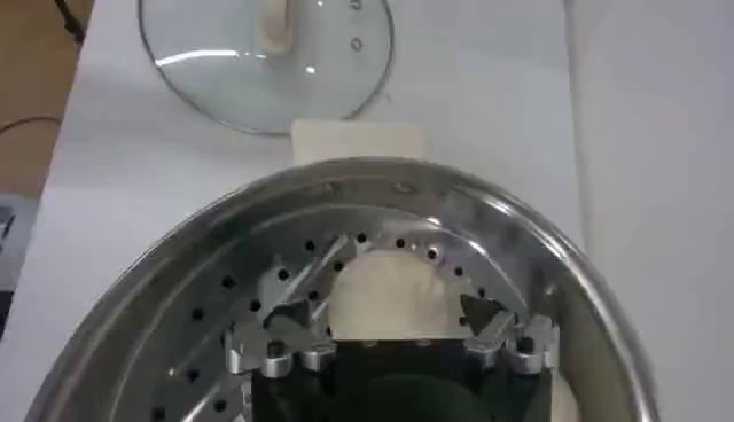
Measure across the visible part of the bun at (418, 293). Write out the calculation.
Real size ≈ 9.8 cm
Opposite edges: (329, 295), (473, 292)
Size in the image = sqrt((473 - 329)^2 + (295 - 292)^2) = 144 px
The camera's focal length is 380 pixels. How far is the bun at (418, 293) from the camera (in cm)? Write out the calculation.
Distance = focal length * real size / size in the image = 380 * 9.8 / 144 = 25.9 cm
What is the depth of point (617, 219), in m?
0.448
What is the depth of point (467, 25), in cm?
51.2
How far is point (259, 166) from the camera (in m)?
0.400
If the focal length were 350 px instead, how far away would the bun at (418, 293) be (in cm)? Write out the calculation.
Distance = focal length * real size / size in the image = 350 * 9.8 / 144 = 23.8 cm
